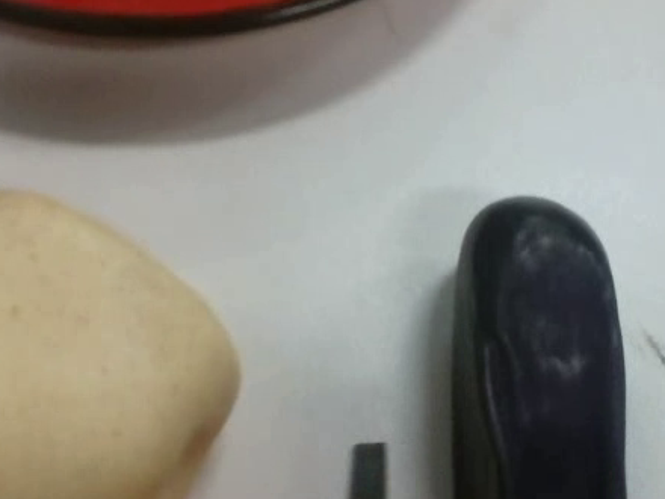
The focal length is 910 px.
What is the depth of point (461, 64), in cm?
27.0
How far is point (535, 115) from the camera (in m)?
0.267
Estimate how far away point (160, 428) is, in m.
0.178
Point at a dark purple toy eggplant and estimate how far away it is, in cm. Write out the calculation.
Position in the image: (538, 363)
Opposite edges: (454, 417), (623, 408)
Size in the image = √((623 - 454)² + (417 - 408)²) = 169 px
True size ≈ 4.2 cm
Distance = focal length × true size / size in the image = 910 × 4.2 / 169 = 22.6 cm
